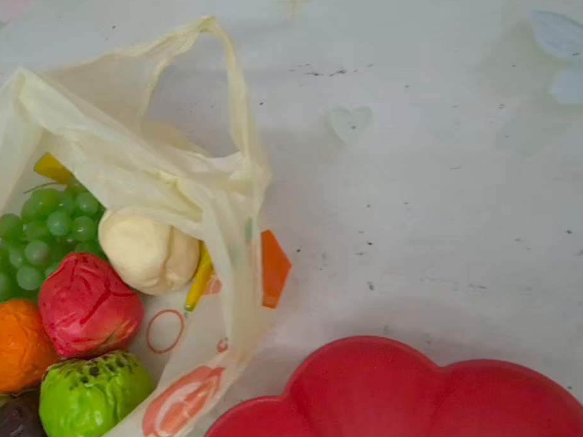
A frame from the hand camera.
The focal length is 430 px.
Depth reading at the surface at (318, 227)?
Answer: 33.8 cm.
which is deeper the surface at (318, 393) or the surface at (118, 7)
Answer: The surface at (118, 7).
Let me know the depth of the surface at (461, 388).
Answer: 24.1 cm.
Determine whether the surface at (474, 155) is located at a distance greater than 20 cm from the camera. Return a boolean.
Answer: True
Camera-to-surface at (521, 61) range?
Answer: 38.2 cm.
